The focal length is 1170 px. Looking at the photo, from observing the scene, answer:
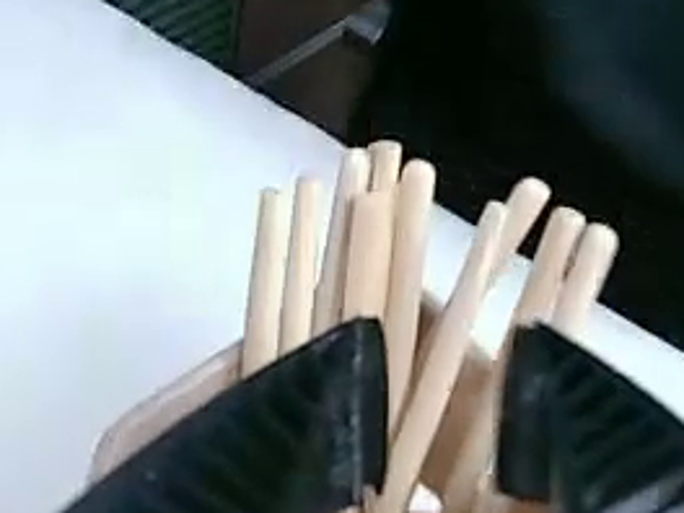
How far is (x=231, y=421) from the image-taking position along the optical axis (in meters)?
0.12

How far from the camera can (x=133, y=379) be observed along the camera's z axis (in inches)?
15.81

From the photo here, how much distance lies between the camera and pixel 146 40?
20.95 inches

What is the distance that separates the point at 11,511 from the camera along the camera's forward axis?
14.16 inches

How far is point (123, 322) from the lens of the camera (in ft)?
1.37

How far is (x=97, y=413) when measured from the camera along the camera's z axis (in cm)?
39.0

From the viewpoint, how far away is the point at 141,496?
4.18 inches

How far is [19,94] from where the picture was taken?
0.49 meters

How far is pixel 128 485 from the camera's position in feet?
0.35
